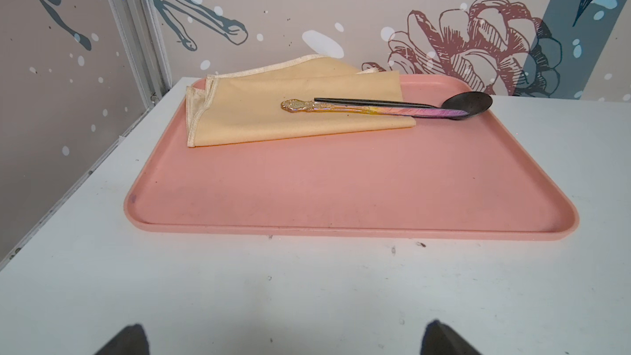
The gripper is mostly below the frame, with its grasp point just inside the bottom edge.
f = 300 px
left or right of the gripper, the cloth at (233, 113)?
left

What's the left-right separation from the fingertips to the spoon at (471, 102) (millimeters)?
228 millimeters to the right

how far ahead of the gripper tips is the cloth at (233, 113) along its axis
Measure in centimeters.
around 29.1 centimeters

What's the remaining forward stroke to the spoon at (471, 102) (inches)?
around 11.5 inches

